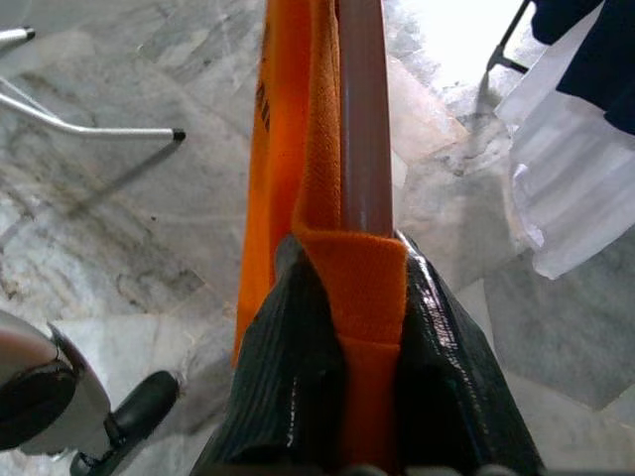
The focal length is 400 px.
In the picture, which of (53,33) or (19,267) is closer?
(19,267)

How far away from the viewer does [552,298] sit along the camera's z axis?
81.7cm

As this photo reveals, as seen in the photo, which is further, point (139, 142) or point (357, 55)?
point (139, 142)

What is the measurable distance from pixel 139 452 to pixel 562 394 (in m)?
0.736

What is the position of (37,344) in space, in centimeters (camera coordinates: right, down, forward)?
(-23.6, 9.2, 34.1)

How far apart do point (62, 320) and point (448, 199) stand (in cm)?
81.1

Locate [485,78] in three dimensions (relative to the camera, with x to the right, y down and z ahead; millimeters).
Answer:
(454, -423, 1091)

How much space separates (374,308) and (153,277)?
793mm

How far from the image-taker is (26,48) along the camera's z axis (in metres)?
1.046

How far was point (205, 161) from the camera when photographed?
2.978 ft

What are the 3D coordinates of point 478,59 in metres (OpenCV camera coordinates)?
(0.449, -0.489, 1.126)

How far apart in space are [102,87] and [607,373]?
4.136 ft

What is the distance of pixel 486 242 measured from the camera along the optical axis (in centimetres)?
86.3

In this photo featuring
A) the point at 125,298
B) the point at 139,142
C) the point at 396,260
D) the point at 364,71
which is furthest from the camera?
the point at 139,142

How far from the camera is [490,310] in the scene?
31.41 inches

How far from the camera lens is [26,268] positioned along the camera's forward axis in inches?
30.73

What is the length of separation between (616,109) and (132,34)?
1.117 meters

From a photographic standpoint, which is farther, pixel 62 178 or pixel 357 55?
pixel 62 178

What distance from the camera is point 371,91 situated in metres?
0.082

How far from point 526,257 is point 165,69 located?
96.8cm

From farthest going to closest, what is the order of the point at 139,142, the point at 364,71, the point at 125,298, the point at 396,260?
the point at 139,142
the point at 125,298
the point at 364,71
the point at 396,260

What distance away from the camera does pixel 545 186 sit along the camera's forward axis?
77.9cm

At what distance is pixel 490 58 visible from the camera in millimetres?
1101
